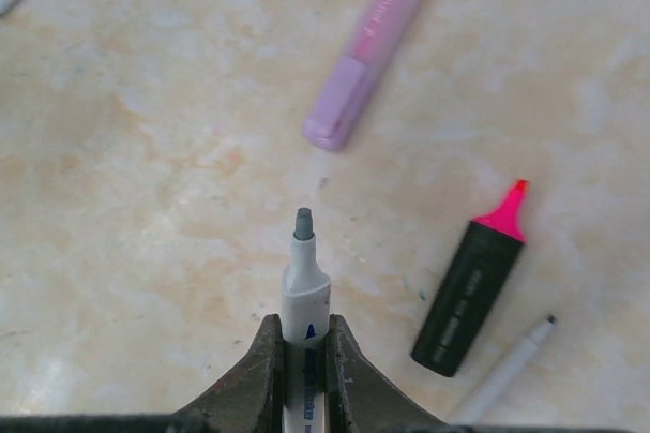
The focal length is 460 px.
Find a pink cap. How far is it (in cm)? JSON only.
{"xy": [333, 118], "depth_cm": 23.1}
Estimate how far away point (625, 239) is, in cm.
21.3
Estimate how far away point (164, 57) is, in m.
0.277
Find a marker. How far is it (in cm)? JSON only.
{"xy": [374, 42], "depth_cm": 23.0}
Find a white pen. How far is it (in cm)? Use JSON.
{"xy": [471, 409], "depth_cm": 22.5}
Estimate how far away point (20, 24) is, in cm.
30.5
